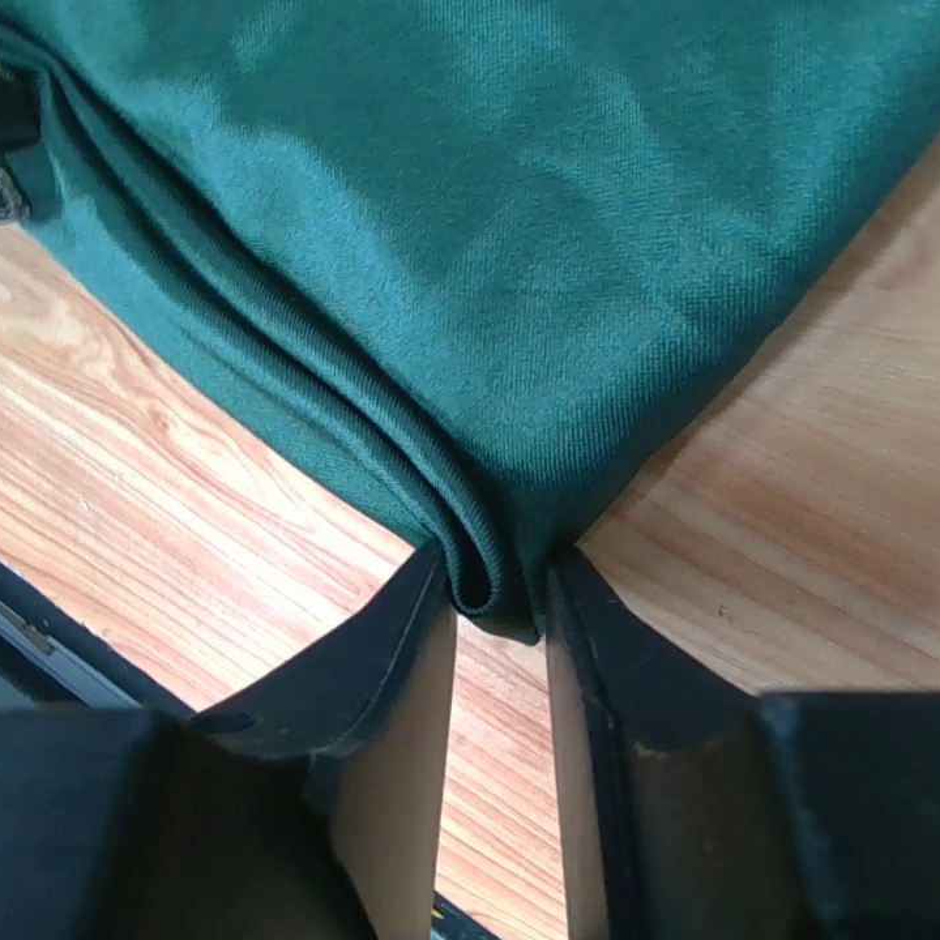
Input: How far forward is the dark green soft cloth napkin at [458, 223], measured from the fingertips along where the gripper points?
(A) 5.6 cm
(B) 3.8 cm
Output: B
